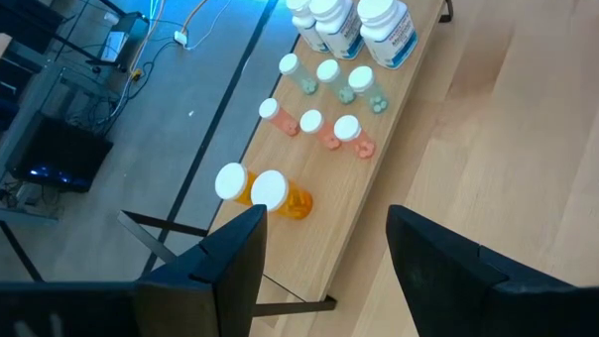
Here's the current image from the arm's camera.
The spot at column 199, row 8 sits 2.590 metres from the camera.
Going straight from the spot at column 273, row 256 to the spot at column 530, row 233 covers 0.272 metres.
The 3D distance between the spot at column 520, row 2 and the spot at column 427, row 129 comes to 0.189 metres.
